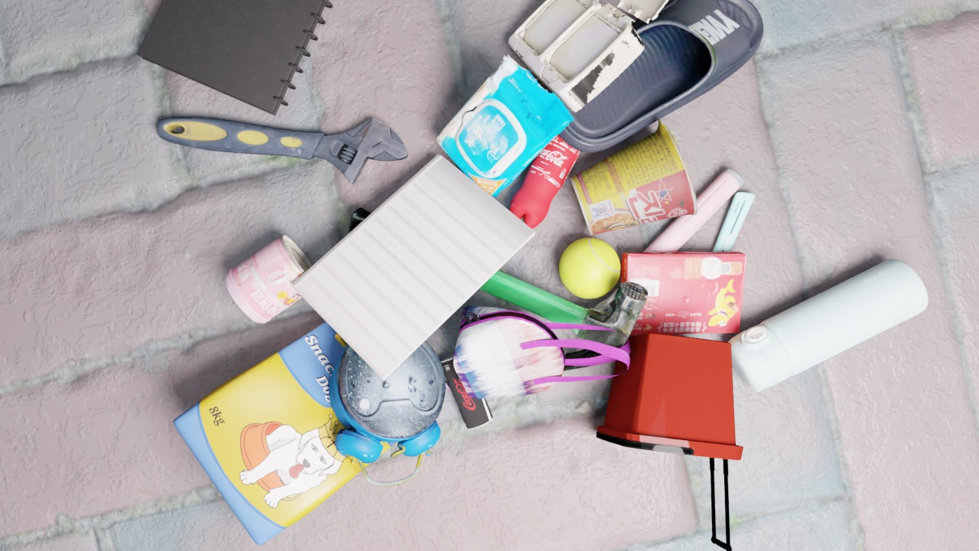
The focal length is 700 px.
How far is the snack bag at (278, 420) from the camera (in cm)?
74.1
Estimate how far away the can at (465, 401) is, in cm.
76.8
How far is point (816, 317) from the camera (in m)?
0.722
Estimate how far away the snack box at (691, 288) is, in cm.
75.9
